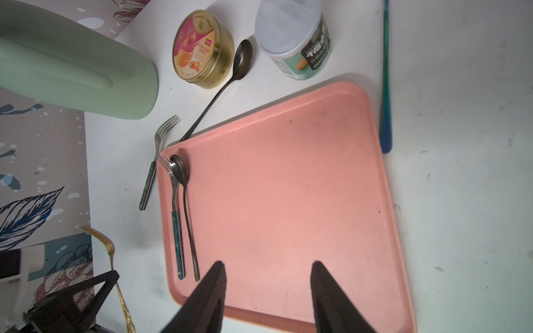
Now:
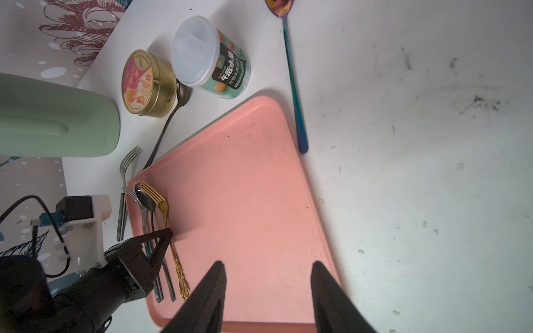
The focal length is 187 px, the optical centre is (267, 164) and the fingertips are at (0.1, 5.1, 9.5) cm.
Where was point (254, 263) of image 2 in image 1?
[302, 259]
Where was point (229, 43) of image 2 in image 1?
[323, 16]
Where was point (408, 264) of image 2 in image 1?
[497, 293]
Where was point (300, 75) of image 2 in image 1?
[394, 65]
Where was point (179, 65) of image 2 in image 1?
[266, 31]
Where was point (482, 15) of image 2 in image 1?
out of view
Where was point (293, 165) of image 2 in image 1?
[370, 164]
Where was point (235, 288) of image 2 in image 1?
[275, 282]
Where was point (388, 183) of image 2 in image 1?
[489, 202]
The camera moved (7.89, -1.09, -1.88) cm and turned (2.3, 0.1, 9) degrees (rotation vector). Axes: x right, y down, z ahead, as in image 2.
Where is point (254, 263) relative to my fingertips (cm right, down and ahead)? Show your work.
Same point in image 1: (302, 259)
Lens distortion: small
With the camera's turn undone = (302, 259) rotated by (-2.3, -0.1, -9) degrees = (318, 262)
Disparity in x = 318 - 254 = 64 px
Pixels from centre = 318 - 267 = 51 px
Depth = (focal length * move right - pixels from centre * move ahead) / disparity = (187 * 7.89 - 51 * (-1.88)) / 64 = (1475.43 - (-95.88)) / 64 = 1571.31 / 64 = 24.6 cm
Right of the camera: about -1.6 cm
Down from the camera: about 12.2 cm
From the fingertips = (right, down, depth) - fingertips = (-1.6, 12.2, 24.6) - (0.1, 5.1, 9.5) = (-1.7, 7.1, 15.1) cm
Between the fingers? no
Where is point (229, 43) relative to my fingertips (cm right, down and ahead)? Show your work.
Same point in image 1: (323, 16)
Lens distortion: small
With the camera's turn undone = (323, 16) rotated by (-2.3, -0.1, -9) degrees = (298, 21)
Disparity in x = 298 - 229 = 69 px
Pixels from centre = 298 - 267 = 31 px
Depth = (focal length * move right - pixels from centre * move ahead) / disparity = (187 * 7.89 - 31 * (-1.88)) / 69 = (1475.43 - (-58.28)) / 69 = 1533.71 / 69 = 22.2 cm
Right of the camera: about -4.4 cm
Down from the camera: about -13.3 cm
From the fingertips = (right, down, depth) - fingertips = (-4.4, -13.3, 22.2) - (0.1, 5.1, 9.5) = (-4.5, -18.4, 12.7) cm
Between the fingers? no
